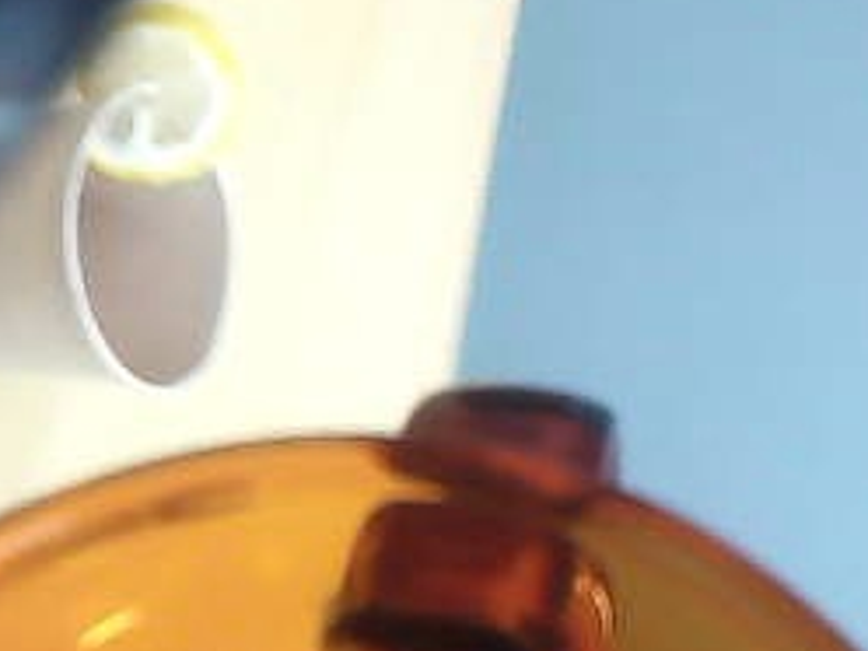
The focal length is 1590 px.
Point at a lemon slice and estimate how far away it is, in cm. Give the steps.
Position in the image: (155, 134)
Opposite edges: (157, 5), (157, 180)
Size in the image = 180 - 5 = 175 px
True size ≈ 4.2 cm
Distance = focal length * true size / size in the image = 1590 * 4.2 / 175 = 38.2 cm
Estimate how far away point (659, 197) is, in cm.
224.1
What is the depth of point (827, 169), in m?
2.183
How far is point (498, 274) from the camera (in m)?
2.231
